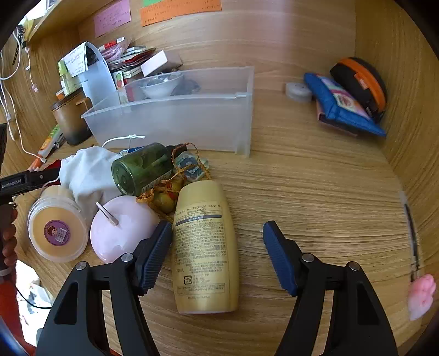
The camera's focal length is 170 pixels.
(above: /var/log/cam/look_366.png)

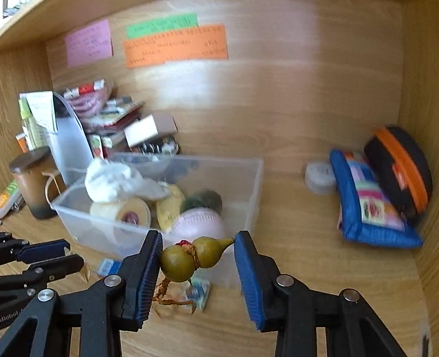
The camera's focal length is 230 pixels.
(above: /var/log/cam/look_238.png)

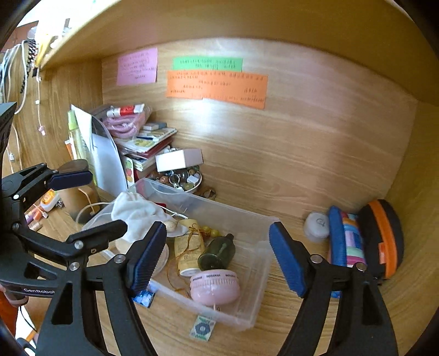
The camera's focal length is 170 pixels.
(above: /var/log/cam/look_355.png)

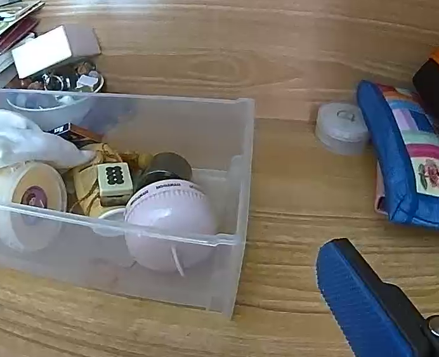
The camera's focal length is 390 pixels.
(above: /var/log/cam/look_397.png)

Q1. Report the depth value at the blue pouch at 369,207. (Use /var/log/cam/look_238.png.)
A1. 236 mm

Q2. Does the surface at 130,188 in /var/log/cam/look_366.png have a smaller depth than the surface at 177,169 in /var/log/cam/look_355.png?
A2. Yes

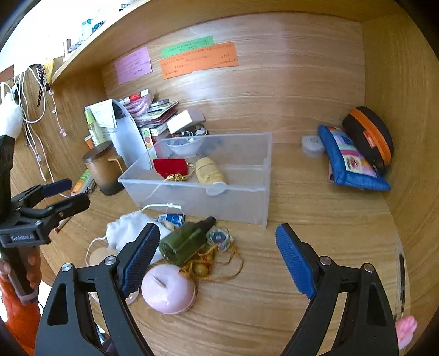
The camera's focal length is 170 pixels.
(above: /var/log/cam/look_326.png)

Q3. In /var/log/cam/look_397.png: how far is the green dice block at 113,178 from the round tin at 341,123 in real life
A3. 245 mm

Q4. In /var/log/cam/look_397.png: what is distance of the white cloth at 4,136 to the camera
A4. 254 mm

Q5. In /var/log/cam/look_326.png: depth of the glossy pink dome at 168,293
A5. 141 mm

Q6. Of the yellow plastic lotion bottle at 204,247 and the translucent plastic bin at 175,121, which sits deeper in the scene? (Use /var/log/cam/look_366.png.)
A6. The translucent plastic bin

